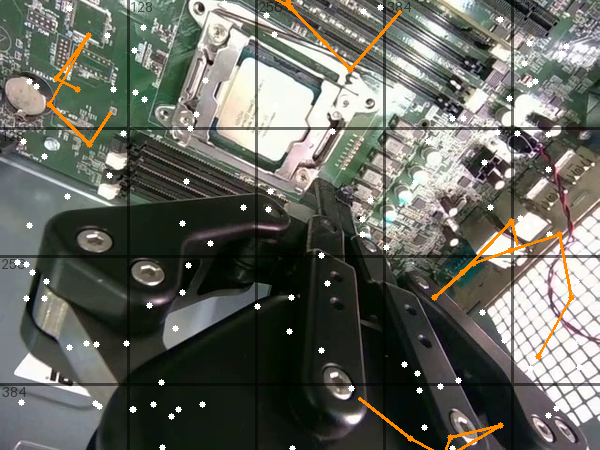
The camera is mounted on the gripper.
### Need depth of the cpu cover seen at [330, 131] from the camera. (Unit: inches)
7.8

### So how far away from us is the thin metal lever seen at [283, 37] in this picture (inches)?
6.9

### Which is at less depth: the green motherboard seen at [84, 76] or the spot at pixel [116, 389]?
spot at pixel [116, 389]

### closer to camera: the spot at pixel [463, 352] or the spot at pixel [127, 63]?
spot at pixel [463, 352]

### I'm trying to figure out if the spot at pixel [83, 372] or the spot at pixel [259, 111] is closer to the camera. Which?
spot at pixel [83, 372]

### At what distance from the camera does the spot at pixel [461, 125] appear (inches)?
7.8

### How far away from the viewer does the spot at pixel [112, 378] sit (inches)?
2.4

